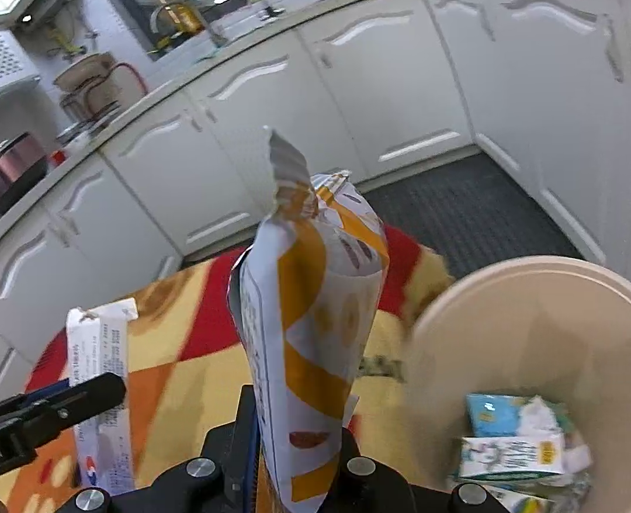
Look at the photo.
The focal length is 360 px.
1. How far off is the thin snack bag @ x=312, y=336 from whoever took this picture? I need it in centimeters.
approx. 5.1 cm
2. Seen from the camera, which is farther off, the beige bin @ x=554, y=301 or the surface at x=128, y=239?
the surface at x=128, y=239
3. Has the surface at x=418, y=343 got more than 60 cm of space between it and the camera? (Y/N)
N
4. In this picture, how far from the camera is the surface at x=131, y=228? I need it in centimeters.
approx. 132.6 cm
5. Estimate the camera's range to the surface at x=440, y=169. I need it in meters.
approx. 1.374 m
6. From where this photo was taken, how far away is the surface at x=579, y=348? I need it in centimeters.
approx. 31.7 cm
